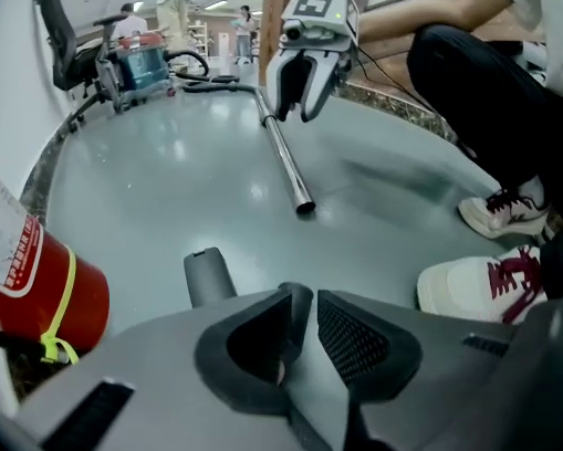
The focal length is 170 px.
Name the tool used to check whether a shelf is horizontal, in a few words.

A spirit level

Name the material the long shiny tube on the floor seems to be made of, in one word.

Metal

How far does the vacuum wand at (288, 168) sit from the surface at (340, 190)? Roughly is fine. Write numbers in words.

eleven centimetres

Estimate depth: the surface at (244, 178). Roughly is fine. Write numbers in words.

thirty-two centimetres

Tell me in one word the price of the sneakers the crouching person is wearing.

Unknown

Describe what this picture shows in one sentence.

A gripper's black fingers are near some dark attachments on a shiny grey-green floor, with a metal tube, another gripper, a crouching person and an office chair beyond.

